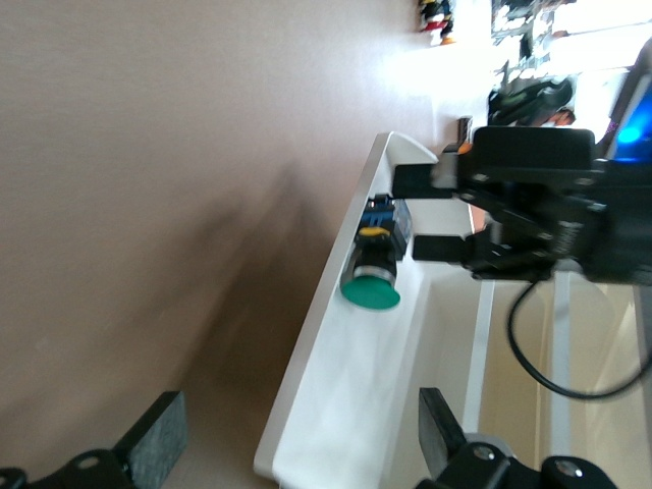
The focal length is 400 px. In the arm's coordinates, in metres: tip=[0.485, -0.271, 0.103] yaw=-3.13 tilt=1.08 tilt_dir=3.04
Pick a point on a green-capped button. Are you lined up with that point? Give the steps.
Green-capped button: at (372, 266)
Spot straight below the gripper: (134, 347)
Offset right in the picture ≈ 0.103 m
Offset up in the picture ≈ 0.033 m
Picture right, in the arm's axes = (cos(yaw), sin(yaw)) = (cos(-3.13), sin(-3.13)) = (-1.000, -0.012)
Picture up, in the arm's axes = (-sin(yaw), cos(yaw)) = (0.012, -1.000)
Move = offset right * picture right + offset up * picture up = 0.103 * (-1.000, -0.012) + 0.033 * (0.012, -1.000) = (-0.103, -0.034) m
New position = tip + move = (0.485, -0.271) + (-0.103, -0.034) = (0.382, -0.305) m
Distance to move = sqrt((-0.103)^2 + (-0.034)^2) = 0.108 m
Lined up (within 0.02 m)? 0.108 >= 0.02, so no
